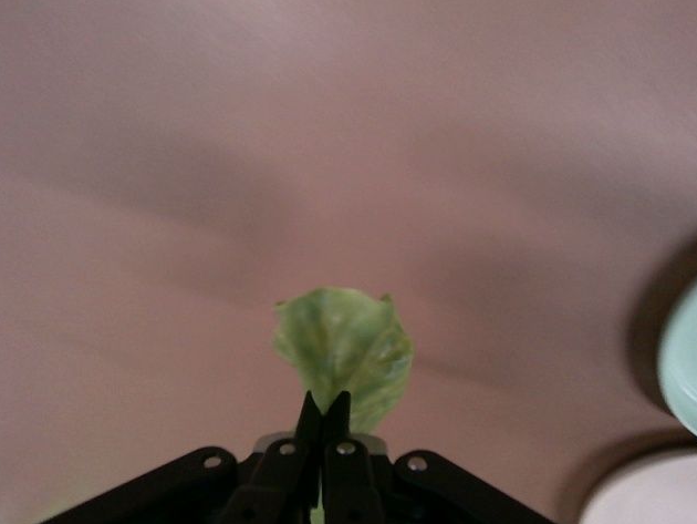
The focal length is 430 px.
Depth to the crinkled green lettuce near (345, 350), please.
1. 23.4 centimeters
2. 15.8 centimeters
2. 15.8 centimeters

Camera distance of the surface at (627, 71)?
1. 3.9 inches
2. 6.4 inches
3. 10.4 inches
3. 10.4 inches

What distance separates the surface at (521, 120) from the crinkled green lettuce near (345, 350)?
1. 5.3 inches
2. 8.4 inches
2. 8.4 inches

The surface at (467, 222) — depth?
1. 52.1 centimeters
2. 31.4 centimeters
2. 31.4 centimeters

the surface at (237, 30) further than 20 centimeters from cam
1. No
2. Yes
2. Yes

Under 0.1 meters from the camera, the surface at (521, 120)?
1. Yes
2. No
2. No

